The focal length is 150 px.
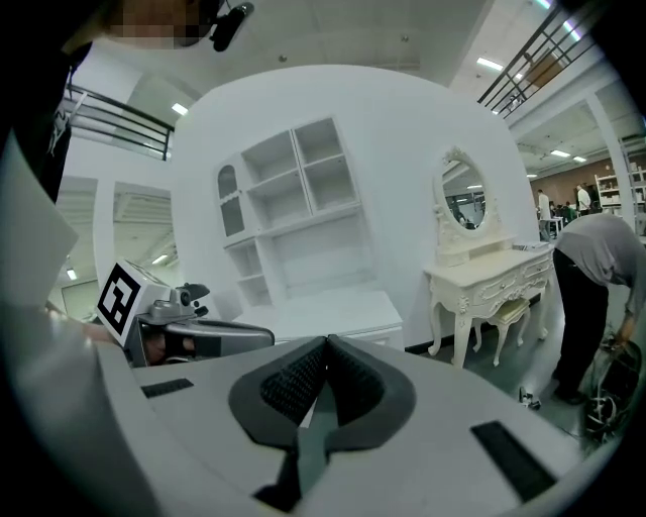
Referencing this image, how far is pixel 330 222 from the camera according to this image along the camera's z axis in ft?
3.645

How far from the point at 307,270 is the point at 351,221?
1.627 ft

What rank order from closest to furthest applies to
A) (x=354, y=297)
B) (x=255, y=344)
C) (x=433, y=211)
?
(x=255, y=344) → (x=354, y=297) → (x=433, y=211)

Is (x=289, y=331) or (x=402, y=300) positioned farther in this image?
(x=402, y=300)

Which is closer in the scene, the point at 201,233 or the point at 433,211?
the point at 433,211

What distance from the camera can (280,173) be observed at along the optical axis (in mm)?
1137

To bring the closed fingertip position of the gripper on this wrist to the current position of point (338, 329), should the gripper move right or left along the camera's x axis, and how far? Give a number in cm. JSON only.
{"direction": "right", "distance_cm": 5.8}

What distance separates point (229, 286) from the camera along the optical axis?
4.279ft

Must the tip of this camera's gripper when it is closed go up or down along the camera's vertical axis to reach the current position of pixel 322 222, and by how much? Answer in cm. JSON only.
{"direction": "up", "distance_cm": 33.7}

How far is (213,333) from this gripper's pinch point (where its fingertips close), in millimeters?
99

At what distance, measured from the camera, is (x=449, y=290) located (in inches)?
29.34

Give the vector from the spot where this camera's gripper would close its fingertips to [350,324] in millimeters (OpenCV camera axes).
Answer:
(108, 204, 478)

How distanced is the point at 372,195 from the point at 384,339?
3.071 feet

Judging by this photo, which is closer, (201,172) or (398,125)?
(398,125)

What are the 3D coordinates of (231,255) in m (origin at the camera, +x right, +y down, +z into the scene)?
(-0.720, -0.037, 1.066)

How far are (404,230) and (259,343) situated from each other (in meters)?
1.140

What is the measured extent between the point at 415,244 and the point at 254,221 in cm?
116.7

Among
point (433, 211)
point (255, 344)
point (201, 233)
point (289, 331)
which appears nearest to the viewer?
point (255, 344)

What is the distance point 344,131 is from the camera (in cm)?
98.8

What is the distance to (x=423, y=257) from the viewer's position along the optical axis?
40.65 inches

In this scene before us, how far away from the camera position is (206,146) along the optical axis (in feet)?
3.835

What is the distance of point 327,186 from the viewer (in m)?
1.075

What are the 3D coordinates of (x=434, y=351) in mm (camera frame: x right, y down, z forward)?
(928, 778, 1028)

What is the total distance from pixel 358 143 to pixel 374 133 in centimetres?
16.5

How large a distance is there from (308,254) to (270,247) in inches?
11.62

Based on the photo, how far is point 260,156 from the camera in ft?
3.371

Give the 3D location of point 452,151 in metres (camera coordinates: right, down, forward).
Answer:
(0.990, -0.850, 0.833)
